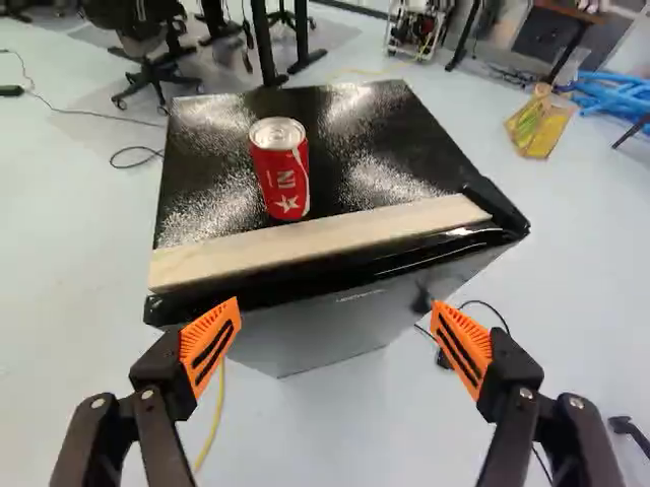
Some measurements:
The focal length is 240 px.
Operator: Which one is less deep in the scene, the white star near column 287, row 204 or pixel column 381, row 30?
Robot: white star near column 287, row 204
Operator: What distance is the black box-shaped fridge near column 381, row 116 from the camera at in meters? Number only.
Robot: 0.45
Operator: delta depth pixel column 429, row 96 vs pixel column 447, row 183 in meters? Number only.
Robot: 1.74
Operator: Range to pixel column 573, row 433 in meters? Number only.
Robot: 0.09
Operator: Check whether the distance from the camera to pixel column 510, row 281 is below 0.7 meters.
Robot: no
Operator: What is the depth value of pixel column 448, row 91 in meters? Number only.
Robot: 2.18
Operator: what depth is pixel column 321, row 31 at
(in meters) Number only.
Robot: 2.71
